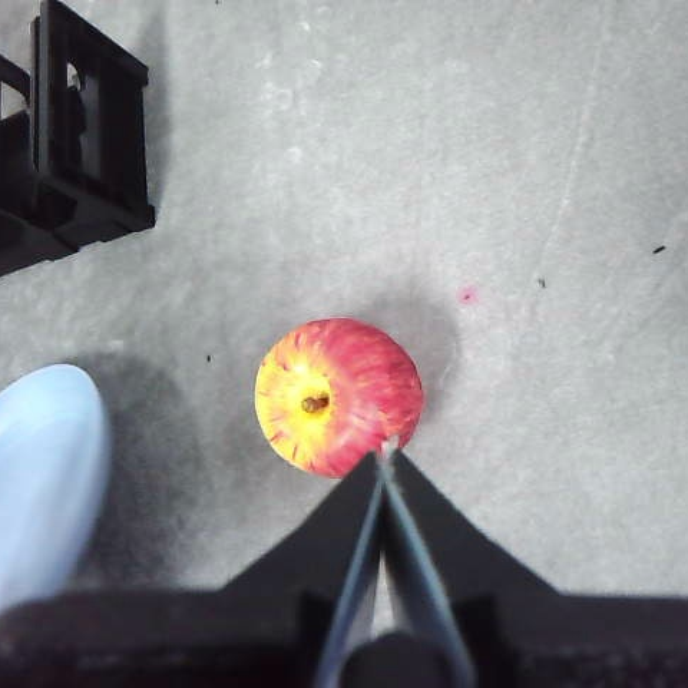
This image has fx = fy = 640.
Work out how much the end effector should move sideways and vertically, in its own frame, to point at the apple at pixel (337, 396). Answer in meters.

It's 0.021 m left and 0.049 m down.

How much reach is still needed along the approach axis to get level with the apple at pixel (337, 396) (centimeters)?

13.3 cm from the fingertips.

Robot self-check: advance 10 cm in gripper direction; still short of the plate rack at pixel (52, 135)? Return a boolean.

True

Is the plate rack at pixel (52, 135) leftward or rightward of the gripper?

Confirmed: left.

